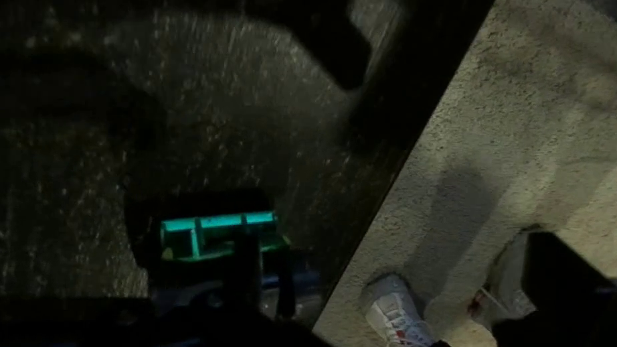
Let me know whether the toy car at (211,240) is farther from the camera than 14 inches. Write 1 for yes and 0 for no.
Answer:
0
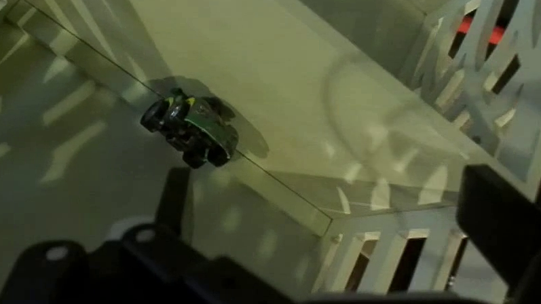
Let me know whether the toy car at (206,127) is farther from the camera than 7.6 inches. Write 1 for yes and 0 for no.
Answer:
1
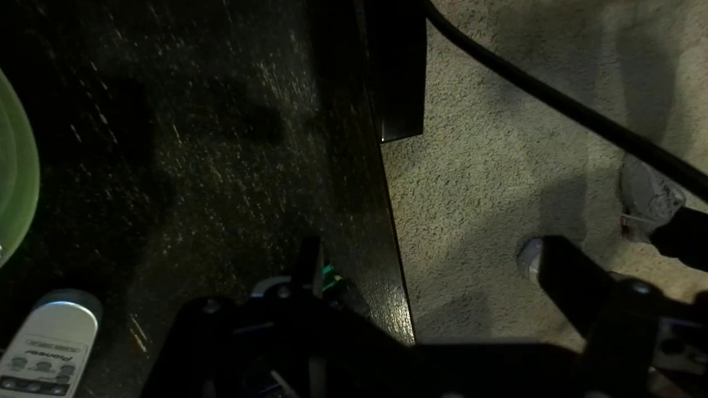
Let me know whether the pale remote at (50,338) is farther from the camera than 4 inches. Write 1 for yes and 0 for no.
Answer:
1
